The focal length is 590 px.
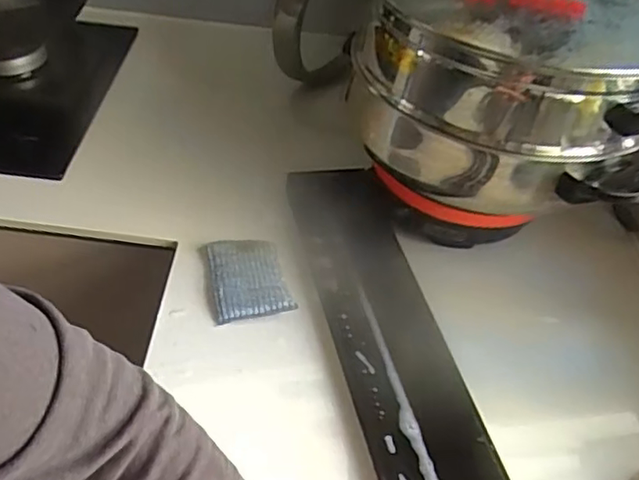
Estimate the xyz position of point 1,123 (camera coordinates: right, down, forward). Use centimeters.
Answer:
(-48.4, -17.6, 84.8)

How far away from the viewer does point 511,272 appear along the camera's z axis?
803 millimetres

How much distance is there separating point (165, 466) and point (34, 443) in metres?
0.067

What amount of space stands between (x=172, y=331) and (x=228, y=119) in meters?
0.526

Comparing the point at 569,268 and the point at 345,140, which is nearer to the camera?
the point at 569,268

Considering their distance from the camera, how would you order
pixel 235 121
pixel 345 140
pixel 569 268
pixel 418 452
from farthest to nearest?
pixel 235 121 > pixel 345 140 > pixel 569 268 > pixel 418 452

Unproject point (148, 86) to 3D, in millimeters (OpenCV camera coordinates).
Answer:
(-324, -286, 1091)

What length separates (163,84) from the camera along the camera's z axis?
108.4cm

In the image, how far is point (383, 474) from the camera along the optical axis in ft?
1.786

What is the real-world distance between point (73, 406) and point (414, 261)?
1.943ft

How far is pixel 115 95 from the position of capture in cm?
107.8

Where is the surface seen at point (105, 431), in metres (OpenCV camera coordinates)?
(-0.101, 0.091, 0.261)

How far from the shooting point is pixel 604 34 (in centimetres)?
57.0

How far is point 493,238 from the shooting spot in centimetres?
78.8

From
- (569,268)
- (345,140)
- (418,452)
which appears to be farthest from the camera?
(345,140)

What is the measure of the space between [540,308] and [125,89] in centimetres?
80.0

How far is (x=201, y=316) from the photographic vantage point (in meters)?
0.645

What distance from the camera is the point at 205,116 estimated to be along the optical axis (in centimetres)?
106.7

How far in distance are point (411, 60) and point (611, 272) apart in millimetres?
405

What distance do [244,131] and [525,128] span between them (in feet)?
1.753

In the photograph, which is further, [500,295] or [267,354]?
[500,295]

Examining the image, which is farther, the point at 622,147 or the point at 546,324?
the point at 546,324

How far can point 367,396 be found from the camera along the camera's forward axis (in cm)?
60.4
